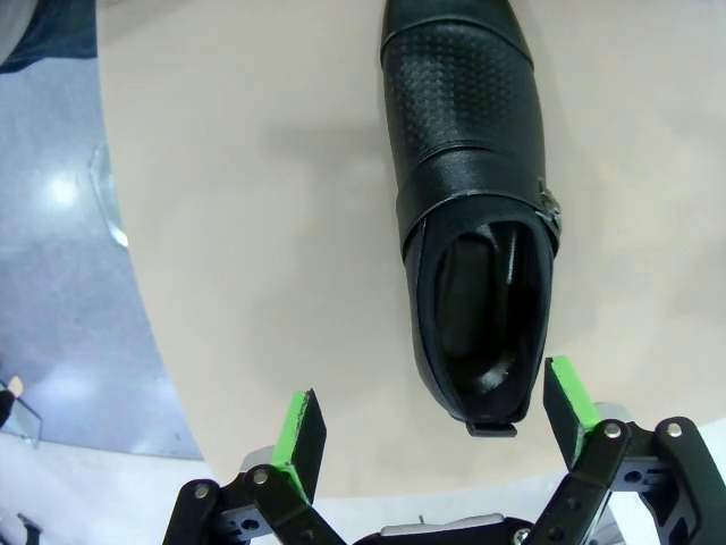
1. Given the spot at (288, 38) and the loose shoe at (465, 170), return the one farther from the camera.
The spot at (288, 38).
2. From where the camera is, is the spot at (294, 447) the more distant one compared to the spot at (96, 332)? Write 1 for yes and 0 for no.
0
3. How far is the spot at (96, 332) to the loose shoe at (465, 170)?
1628 mm.
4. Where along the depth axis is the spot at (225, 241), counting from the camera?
264 mm.
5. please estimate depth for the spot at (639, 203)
247 mm.
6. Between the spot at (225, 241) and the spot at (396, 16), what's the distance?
175 mm.
